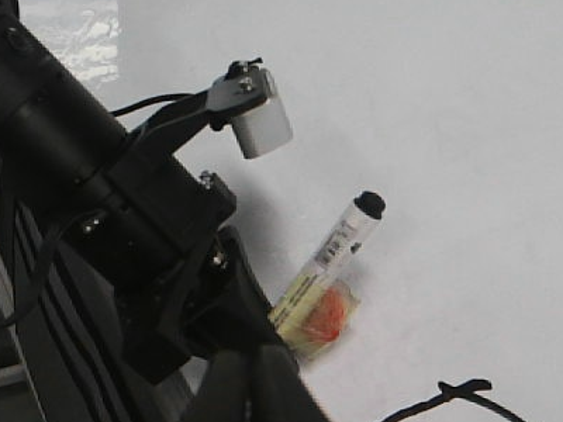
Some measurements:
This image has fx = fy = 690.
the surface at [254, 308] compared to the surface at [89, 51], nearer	the surface at [254, 308]
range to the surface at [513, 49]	372 millimeters
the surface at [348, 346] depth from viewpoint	352 millimeters
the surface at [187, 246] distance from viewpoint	292 millimeters
